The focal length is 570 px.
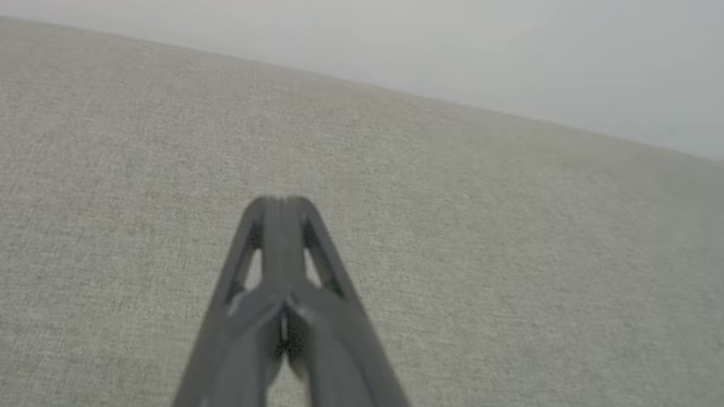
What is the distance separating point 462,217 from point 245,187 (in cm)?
11.8

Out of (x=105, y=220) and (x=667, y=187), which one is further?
(x=667, y=187)

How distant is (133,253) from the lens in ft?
0.785

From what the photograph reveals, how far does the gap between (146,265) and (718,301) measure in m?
0.292

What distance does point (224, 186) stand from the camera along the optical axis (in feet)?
0.935

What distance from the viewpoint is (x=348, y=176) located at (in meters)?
0.318

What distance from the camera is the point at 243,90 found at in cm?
36.0

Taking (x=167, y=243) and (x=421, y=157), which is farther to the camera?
(x=421, y=157)

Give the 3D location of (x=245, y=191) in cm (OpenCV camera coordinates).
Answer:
(-6.0, -0.6, 28.6)

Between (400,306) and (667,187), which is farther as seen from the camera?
(667,187)

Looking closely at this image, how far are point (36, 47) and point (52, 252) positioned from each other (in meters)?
0.188

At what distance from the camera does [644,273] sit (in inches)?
12.85

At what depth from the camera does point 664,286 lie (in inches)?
12.76

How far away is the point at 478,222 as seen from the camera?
0.320 m

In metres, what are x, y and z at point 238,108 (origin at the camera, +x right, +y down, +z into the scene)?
(-0.078, -0.060, 0.343)

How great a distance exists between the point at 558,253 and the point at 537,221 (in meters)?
0.024

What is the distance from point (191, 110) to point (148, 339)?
0.520 ft

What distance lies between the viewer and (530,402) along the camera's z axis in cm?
25.0

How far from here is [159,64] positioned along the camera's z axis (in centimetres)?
36.0

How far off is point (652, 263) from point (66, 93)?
347 mm

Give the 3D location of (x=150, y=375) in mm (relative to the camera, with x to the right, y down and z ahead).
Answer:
(-78, 63, 206)
